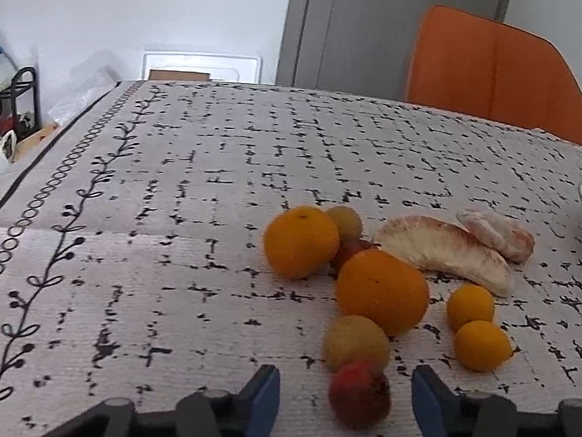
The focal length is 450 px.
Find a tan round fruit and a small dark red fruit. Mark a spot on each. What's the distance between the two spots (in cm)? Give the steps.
Tan round fruit: pixel (354, 338), depth ~ 17.6 cm
Small dark red fruit: pixel (360, 387), depth ~ 15.7 cm
Difference in the image plane ~ 1.5 cm
Depth difference = 17.6 - 15.7 = 1.9 cm
Straight-line distance = sqrt(difference in the image plane**2 + depth difference**2) = sqrt(1.5**2 + 1.9**2) = 2.4 cm
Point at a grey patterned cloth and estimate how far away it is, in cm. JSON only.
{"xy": [110, 267], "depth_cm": 20.2}
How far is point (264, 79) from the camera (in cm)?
161.9
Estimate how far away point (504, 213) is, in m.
0.346
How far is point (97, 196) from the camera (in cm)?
24.8
